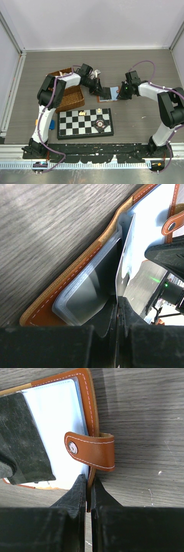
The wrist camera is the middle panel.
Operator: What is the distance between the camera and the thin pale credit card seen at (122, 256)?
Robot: 12.2cm.
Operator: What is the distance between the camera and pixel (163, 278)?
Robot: 49.0cm.
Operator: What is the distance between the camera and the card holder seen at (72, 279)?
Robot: 9.7cm.
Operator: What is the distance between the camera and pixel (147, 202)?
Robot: 11.8cm.
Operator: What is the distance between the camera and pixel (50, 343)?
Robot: 3.3cm.
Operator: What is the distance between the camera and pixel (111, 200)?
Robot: 9.8cm.
